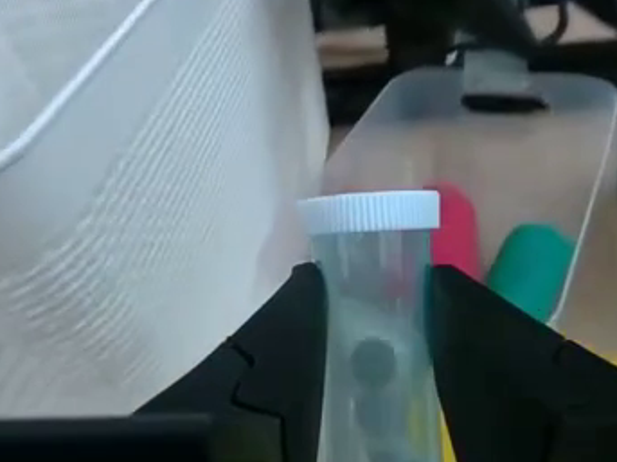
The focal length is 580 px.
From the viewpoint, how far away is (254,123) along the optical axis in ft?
0.925

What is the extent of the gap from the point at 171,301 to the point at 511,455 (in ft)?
0.494

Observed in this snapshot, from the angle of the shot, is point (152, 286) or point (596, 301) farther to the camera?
point (596, 301)

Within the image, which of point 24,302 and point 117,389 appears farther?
point 117,389

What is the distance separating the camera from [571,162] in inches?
15.87

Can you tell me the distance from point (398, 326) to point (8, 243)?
0.295 feet

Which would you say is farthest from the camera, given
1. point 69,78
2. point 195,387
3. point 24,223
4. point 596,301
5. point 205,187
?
point 69,78

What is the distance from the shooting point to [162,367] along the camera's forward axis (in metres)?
0.199

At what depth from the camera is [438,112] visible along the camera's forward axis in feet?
1.566

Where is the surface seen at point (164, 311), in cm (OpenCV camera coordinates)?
(-4.8, 2.7, 19.9)

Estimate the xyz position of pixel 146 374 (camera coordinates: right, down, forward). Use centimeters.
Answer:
(-5.1, 4.5, 18.9)

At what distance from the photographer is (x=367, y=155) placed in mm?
464

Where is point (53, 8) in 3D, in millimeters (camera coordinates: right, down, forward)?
(-202, -177, 461)

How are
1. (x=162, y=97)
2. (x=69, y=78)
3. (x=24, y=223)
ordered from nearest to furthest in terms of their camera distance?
(x=24, y=223)
(x=162, y=97)
(x=69, y=78)

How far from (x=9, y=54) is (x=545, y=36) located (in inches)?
18.68

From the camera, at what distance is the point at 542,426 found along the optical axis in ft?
0.202

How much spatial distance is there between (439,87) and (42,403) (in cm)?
37.9

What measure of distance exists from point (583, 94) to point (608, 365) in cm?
31.6

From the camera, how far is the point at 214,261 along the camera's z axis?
242mm

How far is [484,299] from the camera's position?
88 millimetres

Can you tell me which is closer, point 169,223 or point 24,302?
point 24,302

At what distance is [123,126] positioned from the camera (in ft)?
0.540

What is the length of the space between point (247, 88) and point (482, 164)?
22.3 centimetres
